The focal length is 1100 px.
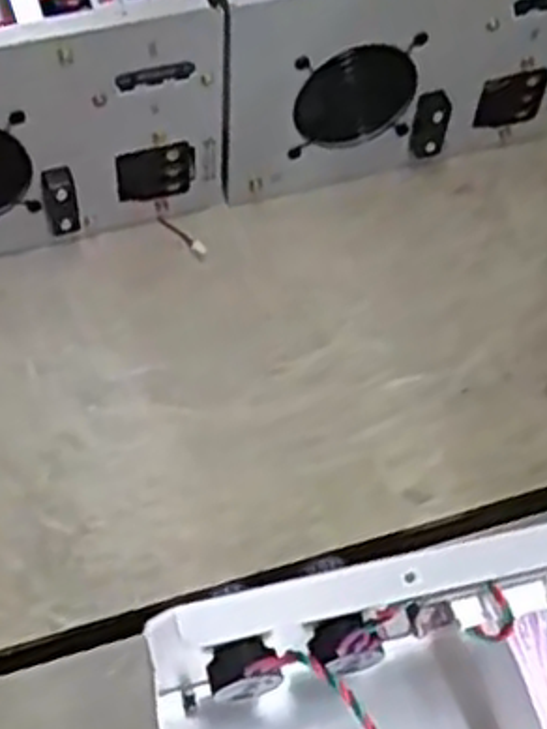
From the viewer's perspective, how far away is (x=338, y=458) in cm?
70.4

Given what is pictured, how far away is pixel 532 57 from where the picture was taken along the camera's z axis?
0.780 meters

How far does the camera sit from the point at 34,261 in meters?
0.778

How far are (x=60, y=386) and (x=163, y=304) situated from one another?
0.097 metres

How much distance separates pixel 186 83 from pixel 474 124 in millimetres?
235

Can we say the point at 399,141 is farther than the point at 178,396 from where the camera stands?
Yes

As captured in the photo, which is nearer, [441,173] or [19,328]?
[19,328]

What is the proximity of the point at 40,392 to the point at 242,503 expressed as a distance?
15.6cm

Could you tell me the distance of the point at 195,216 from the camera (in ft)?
2.632

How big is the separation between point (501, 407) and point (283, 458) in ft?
0.503

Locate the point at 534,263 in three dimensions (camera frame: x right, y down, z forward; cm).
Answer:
(18.9, -7.3, 80.5)

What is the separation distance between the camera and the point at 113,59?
26.42 inches

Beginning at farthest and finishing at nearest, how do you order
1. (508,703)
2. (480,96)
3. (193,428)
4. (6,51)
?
1. (480,96)
2. (193,428)
3. (6,51)
4. (508,703)

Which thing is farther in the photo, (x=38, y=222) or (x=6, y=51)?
(x=38, y=222)

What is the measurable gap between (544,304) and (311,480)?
0.729 feet

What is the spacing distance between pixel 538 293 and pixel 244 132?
23.6 centimetres

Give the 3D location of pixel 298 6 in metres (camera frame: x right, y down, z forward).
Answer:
(0.015, -0.219, 0.687)

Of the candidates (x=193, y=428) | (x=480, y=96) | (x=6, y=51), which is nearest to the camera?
(x=6, y=51)

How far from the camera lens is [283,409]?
0.728m

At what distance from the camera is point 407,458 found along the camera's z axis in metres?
0.702

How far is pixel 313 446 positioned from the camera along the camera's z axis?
0.711 m

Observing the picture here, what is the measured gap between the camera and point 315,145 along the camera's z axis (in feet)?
2.581

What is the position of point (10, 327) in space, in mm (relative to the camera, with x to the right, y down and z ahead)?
(-179, -25, 750)
